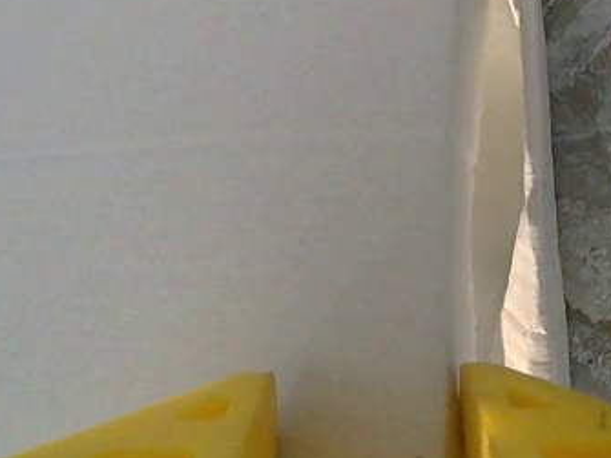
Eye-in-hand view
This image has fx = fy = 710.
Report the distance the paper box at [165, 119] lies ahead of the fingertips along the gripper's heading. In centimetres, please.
About 4.6 cm along the axis.
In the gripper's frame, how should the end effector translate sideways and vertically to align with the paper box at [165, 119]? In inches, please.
Move the gripper 1.4 in to the left and 0.8 in up.
